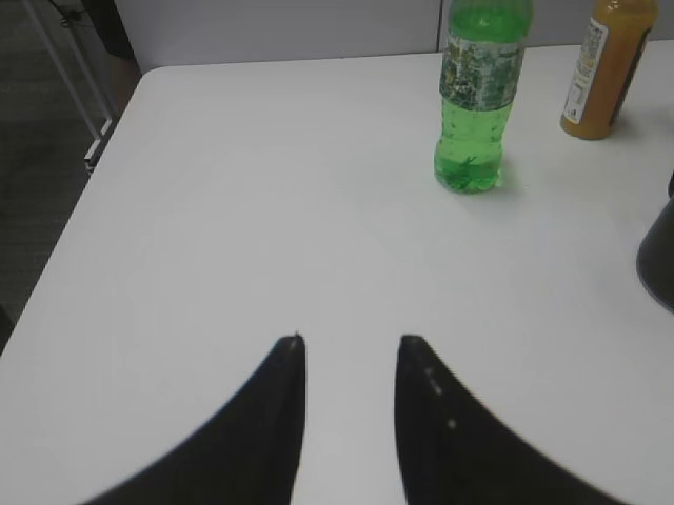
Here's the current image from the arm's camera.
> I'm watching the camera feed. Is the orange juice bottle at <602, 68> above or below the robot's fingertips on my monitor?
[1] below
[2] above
2
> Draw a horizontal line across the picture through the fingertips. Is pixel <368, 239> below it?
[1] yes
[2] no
2
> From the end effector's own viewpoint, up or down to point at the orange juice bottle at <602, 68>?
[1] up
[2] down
1
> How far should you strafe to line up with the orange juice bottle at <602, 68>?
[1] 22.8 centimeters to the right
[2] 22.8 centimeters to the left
1
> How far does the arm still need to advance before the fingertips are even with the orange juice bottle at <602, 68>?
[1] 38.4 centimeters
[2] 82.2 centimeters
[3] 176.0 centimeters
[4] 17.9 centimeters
1
